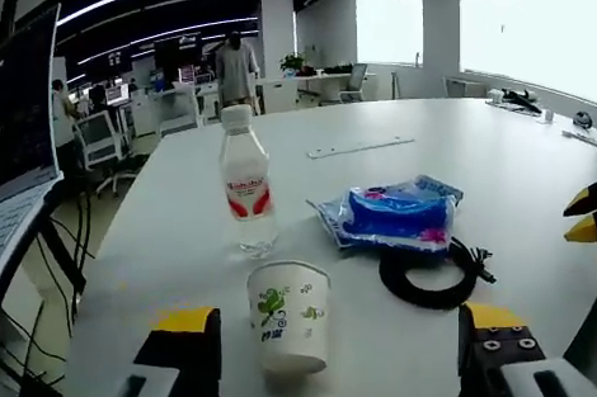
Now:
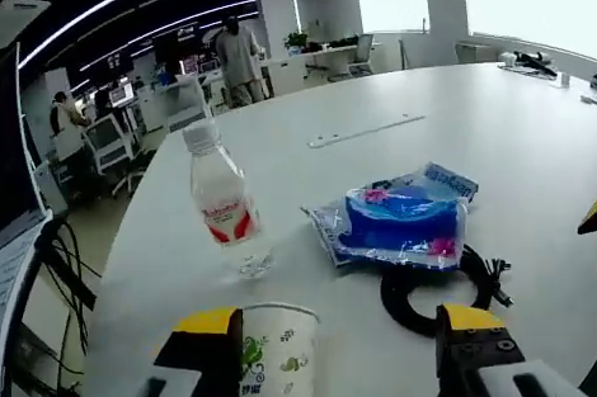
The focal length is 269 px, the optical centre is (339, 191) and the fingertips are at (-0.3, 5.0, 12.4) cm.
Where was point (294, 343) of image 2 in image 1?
[311, 296]
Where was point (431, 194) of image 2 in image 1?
[421, 199]
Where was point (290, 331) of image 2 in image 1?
[308, 285]
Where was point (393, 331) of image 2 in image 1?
[392, 304]
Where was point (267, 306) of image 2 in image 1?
[287, 264]
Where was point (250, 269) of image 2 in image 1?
[256, 250]
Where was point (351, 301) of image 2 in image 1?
[352, 279]
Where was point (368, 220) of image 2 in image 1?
[369, 211]
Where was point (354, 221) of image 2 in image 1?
[356, 212]
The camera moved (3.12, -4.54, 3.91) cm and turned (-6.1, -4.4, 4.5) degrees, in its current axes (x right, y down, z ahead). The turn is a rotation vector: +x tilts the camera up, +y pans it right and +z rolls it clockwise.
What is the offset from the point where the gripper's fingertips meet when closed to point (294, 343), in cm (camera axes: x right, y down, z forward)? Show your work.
Match in image 1: (311, 296)
Lens distortion: too large to triangulate
Depth ≈ 16.3 cm
Right of the camera ≈ -3.2 cm
Down from the camera ≈ 10.5 cm
From the fingertips = (right, down, depth) - fingertips = (-3.2, 10.5, 16.3) - (-0.3, 5.0, 12.4) = (-2.9, 5.5, 3.9) cm
Between the fingers? no
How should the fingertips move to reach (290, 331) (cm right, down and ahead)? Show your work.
Match in image 1: (308, 285)
Lens distortion: too large to triangulate
Depth ≈ 16.9 cm
Right of the camera ≈ -3.5 cm
Down from the camera ≈ 9.9 cm
From the fingertips = (right, down, depth) - fingertips = (-3.5, 9.9, 16.9) - (-0.3, 5.0, 12.4) = (-3.2, 4.9, 4.5) cm
Between the fingers? no
